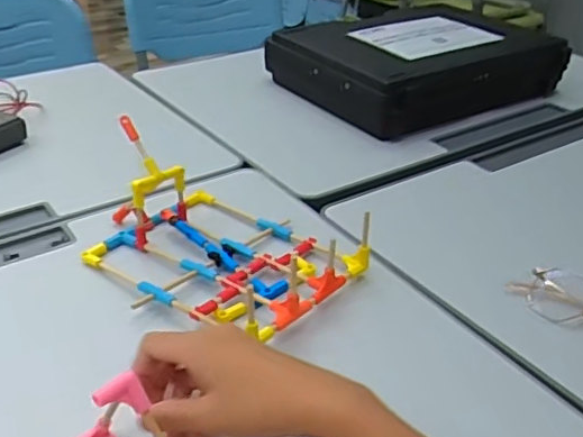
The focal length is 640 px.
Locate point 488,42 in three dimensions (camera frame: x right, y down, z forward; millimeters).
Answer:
(292, -262, 977)

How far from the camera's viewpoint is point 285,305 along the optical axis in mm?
509

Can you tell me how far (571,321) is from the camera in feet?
1.76

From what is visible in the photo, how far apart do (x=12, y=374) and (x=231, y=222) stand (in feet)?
0.83

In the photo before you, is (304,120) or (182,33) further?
(182,33)

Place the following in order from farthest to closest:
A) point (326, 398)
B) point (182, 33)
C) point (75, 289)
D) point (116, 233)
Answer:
point (182, 33) > point (116, 233) > point (75, 289) > point (326, 398)

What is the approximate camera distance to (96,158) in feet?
2.63

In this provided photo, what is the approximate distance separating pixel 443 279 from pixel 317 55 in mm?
357

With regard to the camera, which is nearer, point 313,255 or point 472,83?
point 313,255

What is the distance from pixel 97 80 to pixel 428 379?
0.75 metres

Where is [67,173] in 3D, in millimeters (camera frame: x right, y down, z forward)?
(-271, -54, 780)

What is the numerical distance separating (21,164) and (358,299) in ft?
1.52

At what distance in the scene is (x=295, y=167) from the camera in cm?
97.7

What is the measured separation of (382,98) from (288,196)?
0.647 ft

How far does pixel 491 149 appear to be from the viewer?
840mm

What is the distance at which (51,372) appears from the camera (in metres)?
0.50

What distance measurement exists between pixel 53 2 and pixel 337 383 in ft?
4.30

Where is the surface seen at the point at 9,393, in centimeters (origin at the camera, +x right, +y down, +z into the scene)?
(-21.6, 13.4, 48.5)

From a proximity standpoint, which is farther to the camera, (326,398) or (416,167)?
(416,167)

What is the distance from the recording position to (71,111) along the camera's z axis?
908 millimetres

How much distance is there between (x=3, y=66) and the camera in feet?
4.52

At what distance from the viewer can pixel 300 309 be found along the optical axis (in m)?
0.52

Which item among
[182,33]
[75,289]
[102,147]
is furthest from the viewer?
[182,33]
